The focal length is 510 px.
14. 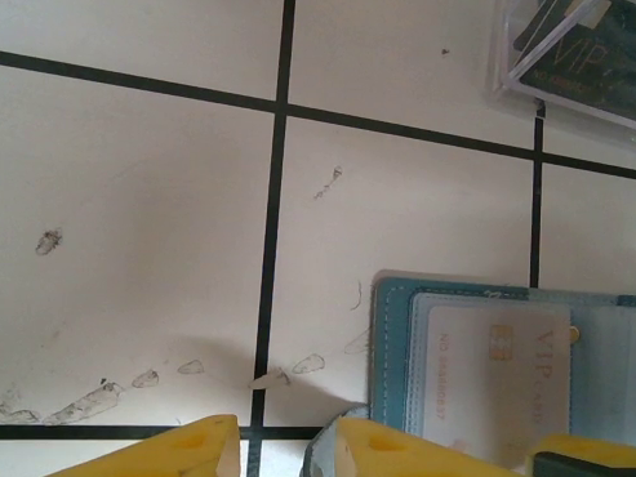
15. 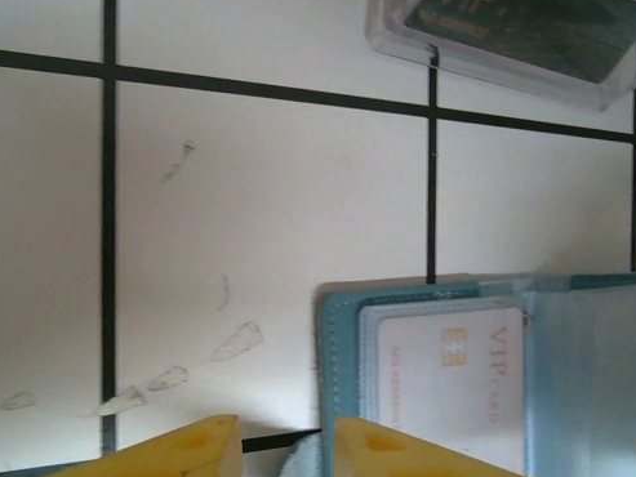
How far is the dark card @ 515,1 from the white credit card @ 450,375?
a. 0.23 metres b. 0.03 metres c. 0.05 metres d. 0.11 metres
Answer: d
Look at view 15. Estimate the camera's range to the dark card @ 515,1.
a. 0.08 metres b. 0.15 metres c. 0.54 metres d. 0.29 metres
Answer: b
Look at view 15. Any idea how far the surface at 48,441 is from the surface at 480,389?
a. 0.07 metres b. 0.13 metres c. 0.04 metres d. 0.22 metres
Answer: b
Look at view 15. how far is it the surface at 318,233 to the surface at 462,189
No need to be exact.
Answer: 0.06 metres
